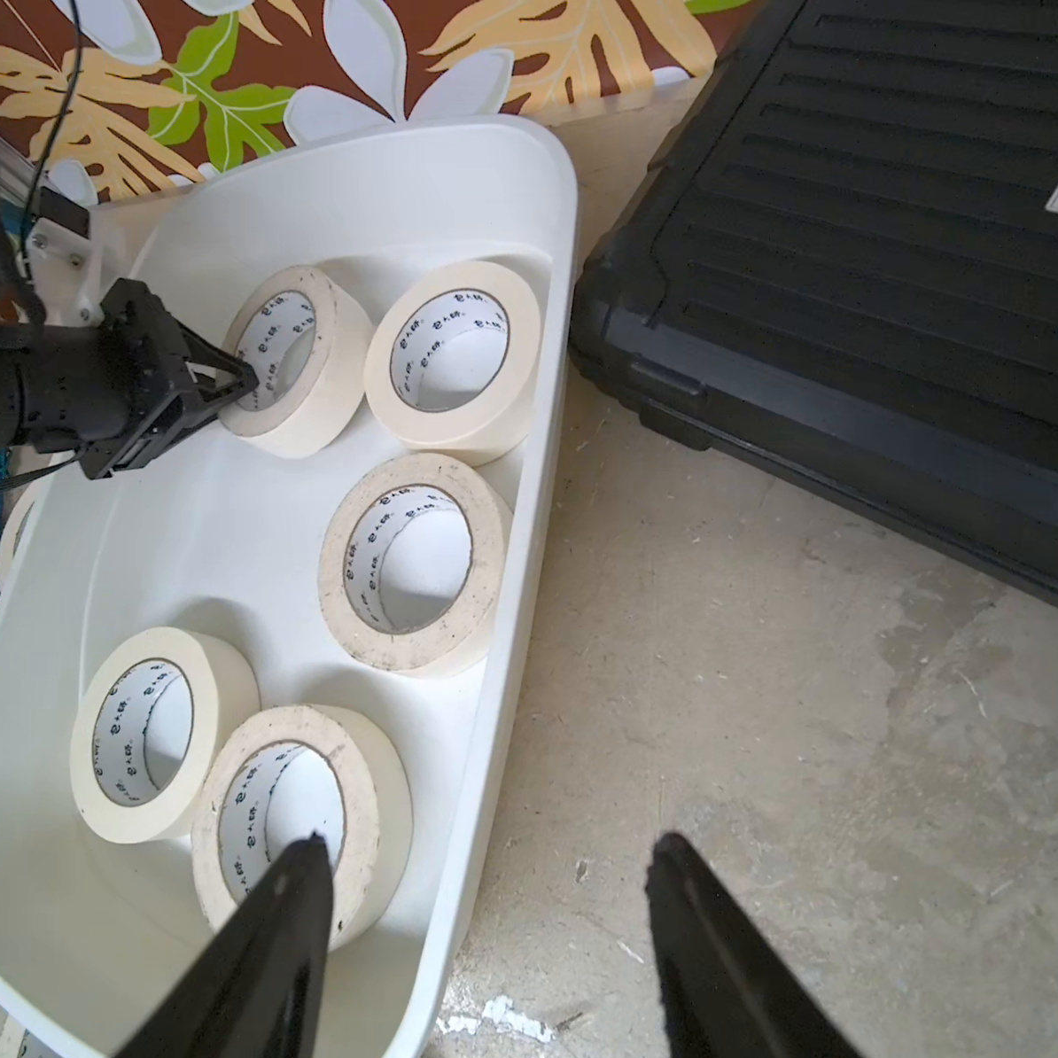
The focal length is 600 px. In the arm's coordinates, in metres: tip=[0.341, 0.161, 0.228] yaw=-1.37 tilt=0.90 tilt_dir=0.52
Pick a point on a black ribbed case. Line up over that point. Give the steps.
Black ribbed case: pixel (968, 276)
Going straight down, the gripper lands at: (651, 816)
Gap right in the picture ~ 0.147 m
Gap up in the picture ~ 0.184 m
Picture right, in the arm's axes = (cos(yaw), sin(yaw)) = (cos(-1.37), sin(-1.37)) = (0.199, -0.980)
Picture up, in the arm's axes = (-sin(yaw), cos(yaw)) = (0.980, 0.199)
Move = gap right * picture right + gap up * picture up = 0.147 * (0.199, -0.980) + 0.184 * (0.980, 0.199) = (0.210, -0.107) m
Goal = tip + move = (0.341, 0.161) + (0.210, -0.107) = (0.551, 0.054) m
Distance to move = sqrt(0.210**2 + (-0.107)**2) = 0.236 m
Already lined up (within 0.02 m)? 0.236 >= 0.02, so no
